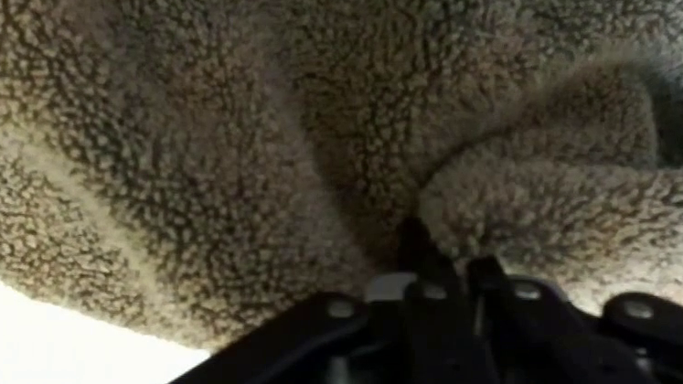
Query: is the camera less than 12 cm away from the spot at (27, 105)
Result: no
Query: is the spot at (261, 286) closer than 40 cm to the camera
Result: yes
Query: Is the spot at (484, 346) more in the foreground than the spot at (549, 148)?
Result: yes
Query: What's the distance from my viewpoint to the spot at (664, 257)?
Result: approx. 15.7 cm
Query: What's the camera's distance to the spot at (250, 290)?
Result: approx. 17.0 cm
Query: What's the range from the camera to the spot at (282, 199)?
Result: approx. 16.9 cm
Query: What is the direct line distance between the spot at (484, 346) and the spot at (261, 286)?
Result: approx. 7.9 cm
